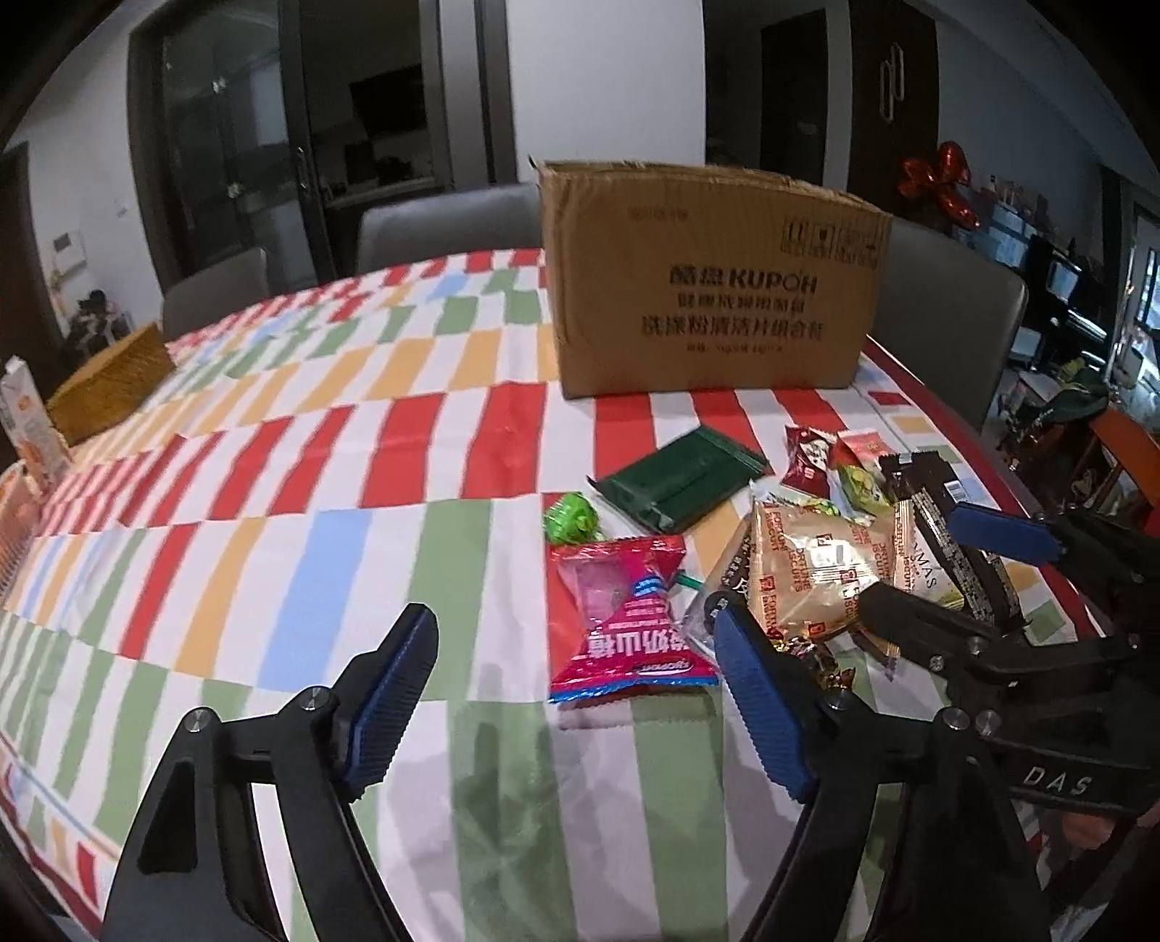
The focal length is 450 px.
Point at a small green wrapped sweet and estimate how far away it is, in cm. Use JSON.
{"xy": [573, 519], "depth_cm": 18.9}
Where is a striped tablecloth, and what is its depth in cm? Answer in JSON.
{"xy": [291, 508], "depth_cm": 22.9}
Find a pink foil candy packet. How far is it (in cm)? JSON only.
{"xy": [624, 624], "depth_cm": 14.3}
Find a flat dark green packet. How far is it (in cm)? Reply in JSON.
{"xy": [678, 486], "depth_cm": 21.6}
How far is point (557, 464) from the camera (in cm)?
24.5
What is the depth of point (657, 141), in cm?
102.6
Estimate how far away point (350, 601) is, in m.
0.184
